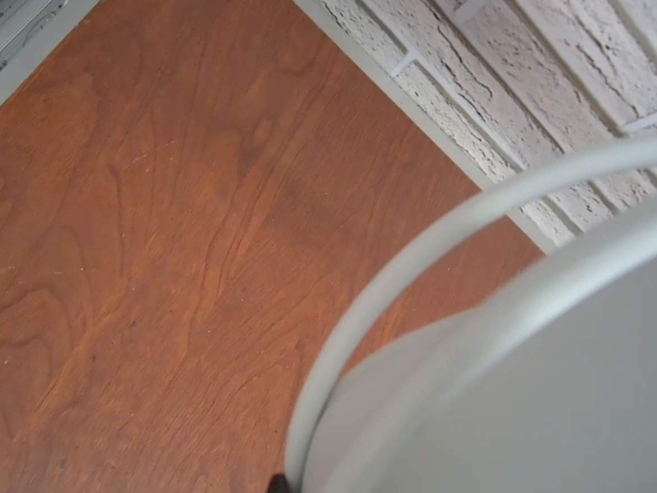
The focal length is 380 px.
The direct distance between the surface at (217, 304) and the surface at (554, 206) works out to 16 inches.
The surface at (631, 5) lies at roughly 12 inches from the camera.
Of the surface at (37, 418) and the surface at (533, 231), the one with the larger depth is the surface at (533, 231).
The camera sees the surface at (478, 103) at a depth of 16 inches.
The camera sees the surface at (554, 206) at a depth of 19 inches.
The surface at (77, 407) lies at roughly 9 inches from the camera.
